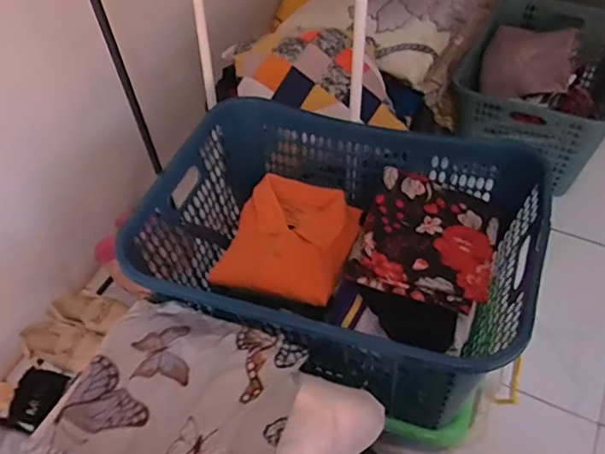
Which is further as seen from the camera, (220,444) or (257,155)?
(257,155)

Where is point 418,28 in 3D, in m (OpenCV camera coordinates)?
(0.294, -0.504, 1.404)

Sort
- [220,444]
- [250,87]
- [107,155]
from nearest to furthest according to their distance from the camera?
[220,444] < [250,87] < [107,155]

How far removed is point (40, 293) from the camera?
1.321m

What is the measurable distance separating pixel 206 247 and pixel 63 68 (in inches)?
20.21

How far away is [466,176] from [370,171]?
0.572 ft

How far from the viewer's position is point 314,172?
1069 mm

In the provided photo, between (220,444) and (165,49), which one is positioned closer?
(220,444)

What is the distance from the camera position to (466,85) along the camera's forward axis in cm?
162.0

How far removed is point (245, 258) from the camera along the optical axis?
98.4 centimetres

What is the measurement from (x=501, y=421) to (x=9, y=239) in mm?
1125

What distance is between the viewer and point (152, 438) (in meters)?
0.611

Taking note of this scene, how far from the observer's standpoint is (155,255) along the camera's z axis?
86.4 centimetres

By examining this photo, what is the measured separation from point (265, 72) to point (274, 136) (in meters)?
0.208

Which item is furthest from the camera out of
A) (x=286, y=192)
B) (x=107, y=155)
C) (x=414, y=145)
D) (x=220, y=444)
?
(x=107, y=155)

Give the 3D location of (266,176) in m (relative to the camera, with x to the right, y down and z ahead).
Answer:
(-0.071, -0.099, 1.077)

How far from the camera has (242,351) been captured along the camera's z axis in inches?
27.12

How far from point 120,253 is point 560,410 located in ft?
3.358

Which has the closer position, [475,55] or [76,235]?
[76,235]

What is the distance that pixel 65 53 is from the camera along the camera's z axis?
1.148m

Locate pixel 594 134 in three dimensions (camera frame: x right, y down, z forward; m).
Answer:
(0.742, -0.236, 1.408)

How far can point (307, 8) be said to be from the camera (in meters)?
1.592
